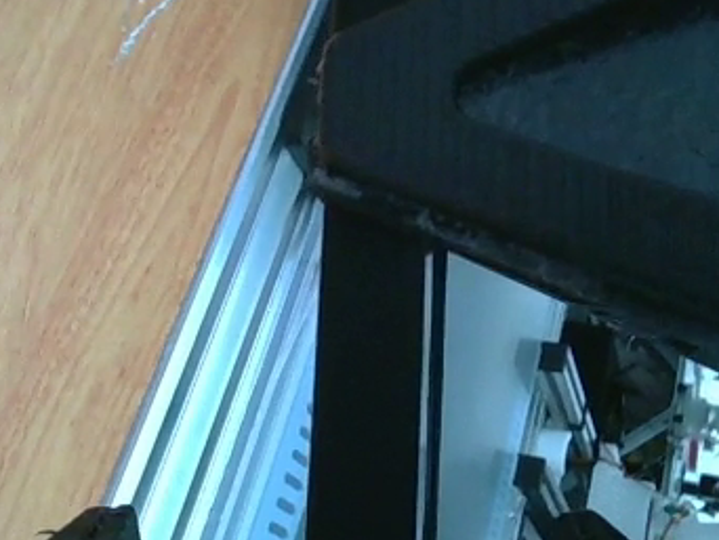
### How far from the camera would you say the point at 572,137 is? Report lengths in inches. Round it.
3in.

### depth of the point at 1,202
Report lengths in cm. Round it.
22cm.

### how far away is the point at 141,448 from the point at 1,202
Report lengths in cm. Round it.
10cm.

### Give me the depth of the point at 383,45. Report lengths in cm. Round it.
9cm.

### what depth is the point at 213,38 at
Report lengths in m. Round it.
0.29m.

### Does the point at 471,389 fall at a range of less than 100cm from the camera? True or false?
True.

